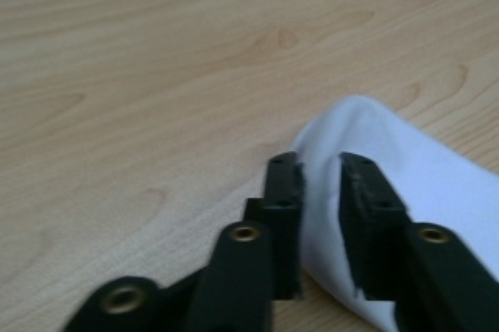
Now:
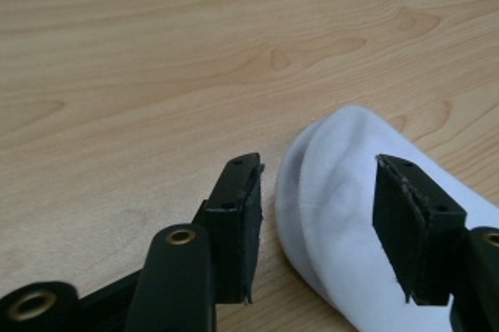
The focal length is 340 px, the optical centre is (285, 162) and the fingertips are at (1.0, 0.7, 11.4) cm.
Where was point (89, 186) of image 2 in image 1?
[111, 169]
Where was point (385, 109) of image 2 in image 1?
[397, 79]
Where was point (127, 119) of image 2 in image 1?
[143, 106]
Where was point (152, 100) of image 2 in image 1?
[165, 87]
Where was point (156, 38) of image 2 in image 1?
[166, 28]
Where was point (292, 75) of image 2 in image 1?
[301, 52]
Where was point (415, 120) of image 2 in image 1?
[429, 87]
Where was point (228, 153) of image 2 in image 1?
[241, 131]
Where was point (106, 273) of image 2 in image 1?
[131, 249]
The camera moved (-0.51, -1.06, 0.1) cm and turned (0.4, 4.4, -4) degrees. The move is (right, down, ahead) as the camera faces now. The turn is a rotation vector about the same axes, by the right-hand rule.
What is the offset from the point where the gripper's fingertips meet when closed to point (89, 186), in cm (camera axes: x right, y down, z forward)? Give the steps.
Match in image 1: (111, 169)
Lens distortion: small
With the camera's turn undone = (111, 169) rotated by (-0.4, -4.4, 4) degrees = (76, 158)
Shift in y = 158 - 186 = -28 px
Pixels from centre = 158 - 162 = -4 px
Depth = (focal length * move down - pixels from centre * move ahead) / shift = (340 * (-1.06) - (-4) * 0.1) / (-28) = (-360.4 - (-0.4)) / (-28) = -360 / (-28) = 12.9 cm
Right of the camera = (x - centre x) * depth / focal length = (89 - 285) * 12.9 / 340 = -7.4 cm
Down from the camera = (y - centre y) * depth / focal length = (186 - 162) * 12.9 / 340 = 0.9 cm
From the fingertips = (right, down, depth) - fingertips = (-7.4, 0.9, 12.9) - (1.0, 0.7, 11.4) = (-8.4, 0.2, 1.5) cm
Is that point where the fingertips would close? no
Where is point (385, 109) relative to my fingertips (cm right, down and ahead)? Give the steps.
Match in image 1: (397, 79)
Lens distortion: small
With the camera's turn undone = (397, 79) rotated by (-0.4, -4.4, 4) degrees = (374, 90)
Shift in y = 90 - 109 = -19 px
Pixels from centre = 90 - 162 = -72 px
Depth = (focal length * move down - pixels from centre * move ahead) / shift = (340 * (-1.06) - (-72) * 0.1) / (-19) = (-360.4 - (-7.2)) / (-19) = -353.2 / (-19) = 18.6 cm
Right of the camera = (x - centre x) * depth / focal length = (385 - 285) * 18.6 / 340 = 5.5 cm
Down from the camera = (y - centre y) * depth / focal length = (109 - 162) * 18.6 / 340 = -2.9 cm
From the fingertips = (right, down, depth) - fingertips = (5.5, -2.9, 18.6) - (1.0, 0.7, 11.4) = (4.5, -3.6, 7.2) cm
Is that point where the fingertips would close? no
